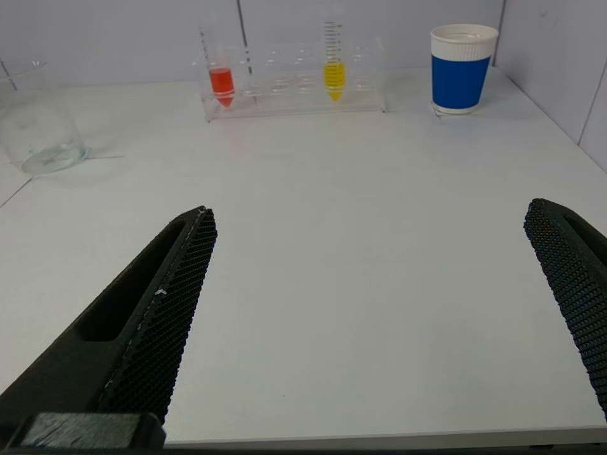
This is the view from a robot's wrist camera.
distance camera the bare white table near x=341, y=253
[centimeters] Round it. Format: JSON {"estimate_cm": 32}
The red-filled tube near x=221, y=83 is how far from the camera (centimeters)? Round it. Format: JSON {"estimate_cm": 53}
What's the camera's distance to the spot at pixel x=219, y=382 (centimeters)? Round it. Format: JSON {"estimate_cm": 25}
